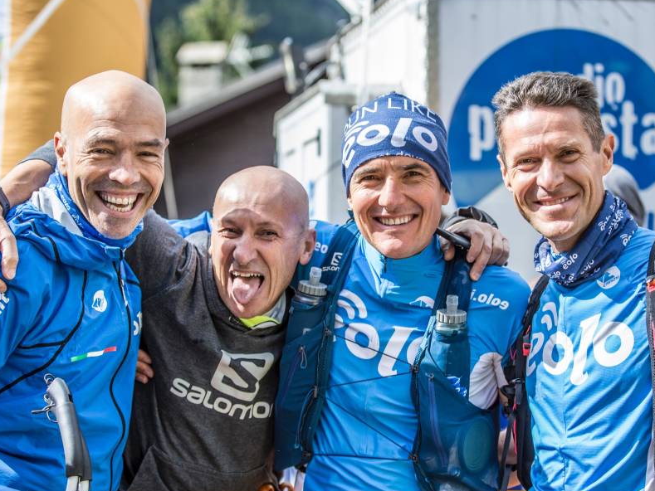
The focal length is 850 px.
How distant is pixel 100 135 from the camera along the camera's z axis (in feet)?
8.42

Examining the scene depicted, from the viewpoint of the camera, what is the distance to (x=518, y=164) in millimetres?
2609

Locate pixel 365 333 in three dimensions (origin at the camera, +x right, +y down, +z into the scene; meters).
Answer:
(0.12, 0.28, 2.74)

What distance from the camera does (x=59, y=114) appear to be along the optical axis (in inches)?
252

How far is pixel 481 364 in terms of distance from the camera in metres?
2.70

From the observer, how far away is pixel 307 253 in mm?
2887

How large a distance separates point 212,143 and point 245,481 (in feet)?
41.2

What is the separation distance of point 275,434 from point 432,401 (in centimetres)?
57

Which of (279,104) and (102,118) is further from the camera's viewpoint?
(279,104)

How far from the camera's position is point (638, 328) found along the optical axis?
2355 mm

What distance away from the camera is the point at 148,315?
9.37 ft

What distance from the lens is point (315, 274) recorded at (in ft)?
9.20

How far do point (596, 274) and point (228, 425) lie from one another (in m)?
1.27

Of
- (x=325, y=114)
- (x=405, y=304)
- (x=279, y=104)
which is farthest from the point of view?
(x=279, y=104)

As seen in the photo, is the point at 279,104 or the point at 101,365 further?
the point at 279,104

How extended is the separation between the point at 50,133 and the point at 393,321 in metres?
4.38

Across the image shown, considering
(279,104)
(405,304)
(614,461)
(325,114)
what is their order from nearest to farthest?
(614,461) < (405,304) < (325,114) < (279,104)

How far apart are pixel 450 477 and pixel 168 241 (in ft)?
4.01

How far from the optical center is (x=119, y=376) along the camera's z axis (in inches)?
104

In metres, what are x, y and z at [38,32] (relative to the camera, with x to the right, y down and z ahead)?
(-2.13, -1.57, 6.35)

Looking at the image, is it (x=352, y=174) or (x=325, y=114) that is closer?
(x=352, y=174)

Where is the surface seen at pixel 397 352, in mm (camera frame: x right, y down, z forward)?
(221, 337, 2694)

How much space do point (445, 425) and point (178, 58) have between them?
22.3 meters
